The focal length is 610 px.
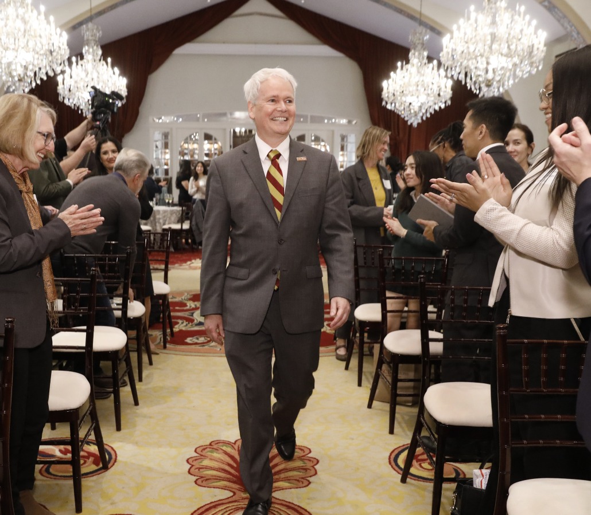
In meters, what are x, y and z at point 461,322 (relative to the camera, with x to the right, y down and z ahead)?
(0.71, 0.28, 2.60)

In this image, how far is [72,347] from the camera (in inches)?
110

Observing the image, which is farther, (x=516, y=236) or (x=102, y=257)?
(x=102, y=257)

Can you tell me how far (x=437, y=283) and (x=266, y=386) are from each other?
5.53 ft

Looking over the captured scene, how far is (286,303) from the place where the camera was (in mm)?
2334

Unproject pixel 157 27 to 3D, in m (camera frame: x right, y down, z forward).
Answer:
(-2.87, -4.79, 12.71)

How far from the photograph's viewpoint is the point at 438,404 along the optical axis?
236 cm

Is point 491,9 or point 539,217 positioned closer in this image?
point 539,217

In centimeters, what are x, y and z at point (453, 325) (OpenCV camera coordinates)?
(78, 34, 302)

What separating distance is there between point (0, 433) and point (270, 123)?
137cm

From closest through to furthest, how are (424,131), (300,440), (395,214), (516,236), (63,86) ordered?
(516,236), (300,440), (395,214), (63,86), (424,131)

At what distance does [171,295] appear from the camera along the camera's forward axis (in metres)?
7.00

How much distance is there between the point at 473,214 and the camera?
279 centimetres

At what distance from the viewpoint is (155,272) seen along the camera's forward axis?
822cm

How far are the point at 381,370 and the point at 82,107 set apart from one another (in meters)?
8.55

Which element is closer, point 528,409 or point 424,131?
point 528,409

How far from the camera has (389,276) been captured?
4.52m

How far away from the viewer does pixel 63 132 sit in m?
12.6

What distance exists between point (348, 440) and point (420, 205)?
133 cm

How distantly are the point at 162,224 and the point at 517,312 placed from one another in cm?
903

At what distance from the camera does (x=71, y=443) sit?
2480 mm

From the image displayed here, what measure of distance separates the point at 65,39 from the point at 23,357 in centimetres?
688

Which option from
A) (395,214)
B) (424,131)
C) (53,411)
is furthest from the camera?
(424,131)
